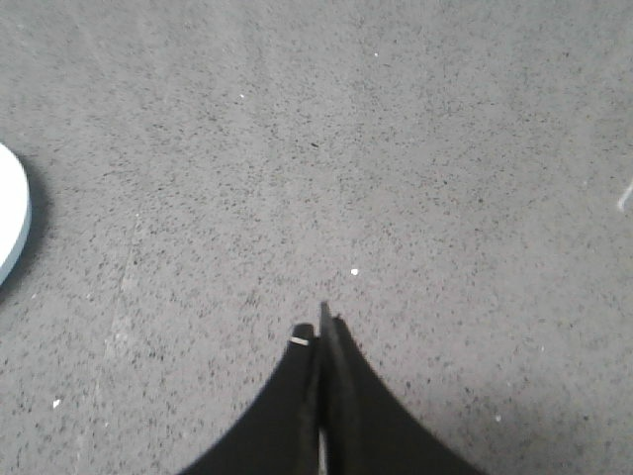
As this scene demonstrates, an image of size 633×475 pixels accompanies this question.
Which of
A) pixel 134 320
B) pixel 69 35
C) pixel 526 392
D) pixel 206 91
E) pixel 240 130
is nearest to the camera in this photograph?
pixel 526 392

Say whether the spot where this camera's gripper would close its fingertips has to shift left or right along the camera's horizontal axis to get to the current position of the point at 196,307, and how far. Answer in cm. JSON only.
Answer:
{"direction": "left", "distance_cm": 7.5}

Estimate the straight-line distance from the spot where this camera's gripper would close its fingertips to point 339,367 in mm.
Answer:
27

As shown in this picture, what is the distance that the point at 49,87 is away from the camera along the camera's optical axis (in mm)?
423

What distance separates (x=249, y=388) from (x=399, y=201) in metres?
0.16

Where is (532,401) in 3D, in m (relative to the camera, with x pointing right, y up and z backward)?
(0.117, -0.093, -0.261)

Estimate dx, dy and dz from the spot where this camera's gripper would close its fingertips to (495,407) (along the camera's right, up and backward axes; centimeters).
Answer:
(9.3, -6.4, -14.4)

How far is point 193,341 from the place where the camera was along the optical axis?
28.8 cm

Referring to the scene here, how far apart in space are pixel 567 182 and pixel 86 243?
1.090 ft

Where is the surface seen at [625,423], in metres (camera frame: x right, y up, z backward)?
(0.161, -0.102, -0.253)

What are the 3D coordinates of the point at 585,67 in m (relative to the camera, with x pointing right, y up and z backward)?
(0.224, 0.130, -0.405)

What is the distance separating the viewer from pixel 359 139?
0.37 metres

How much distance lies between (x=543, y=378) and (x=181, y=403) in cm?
19.8

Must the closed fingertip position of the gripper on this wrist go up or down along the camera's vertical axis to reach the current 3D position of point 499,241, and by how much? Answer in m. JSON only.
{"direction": "up", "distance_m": 0.022}

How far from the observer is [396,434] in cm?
6.9

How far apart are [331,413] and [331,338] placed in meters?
0.02

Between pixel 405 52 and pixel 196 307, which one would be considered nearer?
pixel 196 307

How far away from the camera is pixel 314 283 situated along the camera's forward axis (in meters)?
0.31

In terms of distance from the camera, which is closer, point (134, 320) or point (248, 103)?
point (134, 320)

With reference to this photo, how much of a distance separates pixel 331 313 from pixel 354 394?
21.2 cm

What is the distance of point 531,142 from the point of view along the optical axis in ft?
1.19

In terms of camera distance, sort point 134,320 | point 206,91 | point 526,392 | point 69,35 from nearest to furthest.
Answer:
1. point 526,392
2. point 134,320
3. point 206,91
4. point 69,35

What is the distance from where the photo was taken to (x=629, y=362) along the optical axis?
10.64 inches

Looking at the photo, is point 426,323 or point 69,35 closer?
point 426,323

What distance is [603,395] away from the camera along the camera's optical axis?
0.857 feet

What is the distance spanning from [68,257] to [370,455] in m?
0.31

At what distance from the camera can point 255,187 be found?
352 mm
